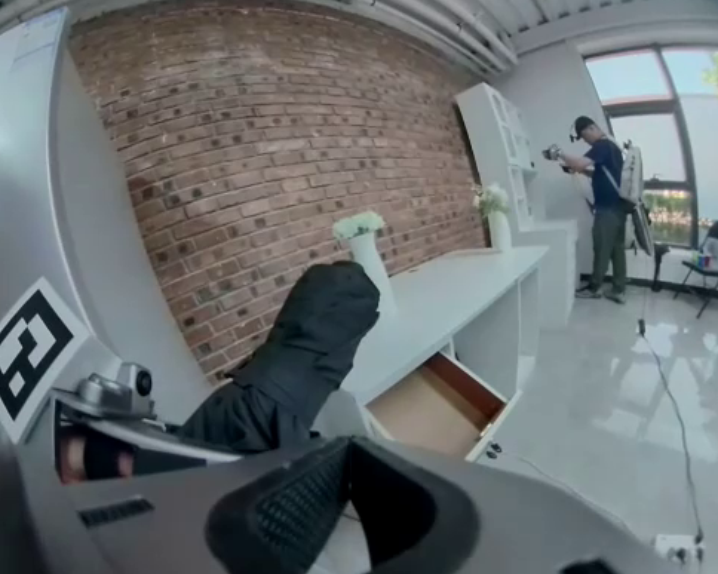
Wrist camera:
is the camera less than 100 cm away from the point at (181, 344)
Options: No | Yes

Yes

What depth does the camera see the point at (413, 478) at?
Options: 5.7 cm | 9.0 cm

5.7 cm

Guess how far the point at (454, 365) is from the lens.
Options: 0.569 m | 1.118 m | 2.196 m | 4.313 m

0.569 m

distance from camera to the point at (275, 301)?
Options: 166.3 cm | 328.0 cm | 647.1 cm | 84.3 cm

84.3 cm

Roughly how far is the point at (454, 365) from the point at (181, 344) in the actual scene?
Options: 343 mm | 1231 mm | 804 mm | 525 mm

804 mm

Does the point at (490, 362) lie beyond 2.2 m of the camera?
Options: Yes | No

No

